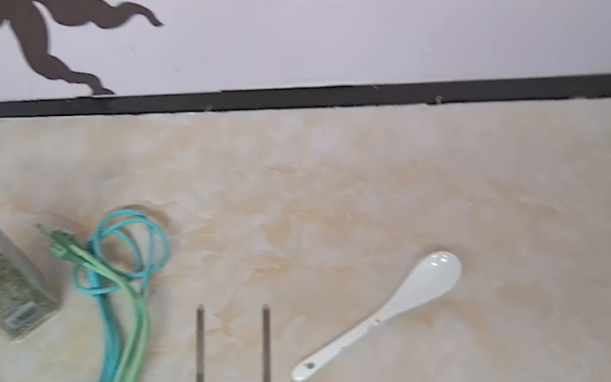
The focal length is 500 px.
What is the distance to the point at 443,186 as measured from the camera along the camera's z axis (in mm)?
388

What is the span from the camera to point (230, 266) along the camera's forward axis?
35.5 centimetres

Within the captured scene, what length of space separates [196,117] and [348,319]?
0.700 ft

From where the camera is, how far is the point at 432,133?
41.6 centimetres

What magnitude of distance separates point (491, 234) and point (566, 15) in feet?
0.592

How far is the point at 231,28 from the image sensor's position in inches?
17.34

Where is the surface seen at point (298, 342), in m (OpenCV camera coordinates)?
(-0.006, 0.095, 0.323)

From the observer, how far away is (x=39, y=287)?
1.030ft

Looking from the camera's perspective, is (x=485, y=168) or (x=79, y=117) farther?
(x=79, y=117)

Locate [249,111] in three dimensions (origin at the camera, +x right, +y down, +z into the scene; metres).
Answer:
(-0.052, -0.063, 0.444)

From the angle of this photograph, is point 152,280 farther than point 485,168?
No

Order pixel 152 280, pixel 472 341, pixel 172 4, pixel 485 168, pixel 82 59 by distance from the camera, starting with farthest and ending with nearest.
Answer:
pixel 82 59
pixel 172 4
pixel 485 168
pixel 152 280
pixel 472 341

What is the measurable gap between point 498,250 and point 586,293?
0.184 ft

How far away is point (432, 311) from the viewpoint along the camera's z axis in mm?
334

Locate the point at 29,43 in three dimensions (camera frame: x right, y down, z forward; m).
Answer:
(-0.254, -0.125, 0.446)

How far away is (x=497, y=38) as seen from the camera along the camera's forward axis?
1.467 feet

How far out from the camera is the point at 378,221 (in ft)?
1.224

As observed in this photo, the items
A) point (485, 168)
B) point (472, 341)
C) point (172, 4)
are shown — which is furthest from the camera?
point (172, 4)

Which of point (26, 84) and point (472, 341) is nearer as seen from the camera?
point (472, 341)

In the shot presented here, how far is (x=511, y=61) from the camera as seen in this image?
1.510ft

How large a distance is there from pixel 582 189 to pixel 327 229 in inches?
6.98

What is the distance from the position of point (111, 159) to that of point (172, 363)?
182 millimetres

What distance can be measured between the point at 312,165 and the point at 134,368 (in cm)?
19.8
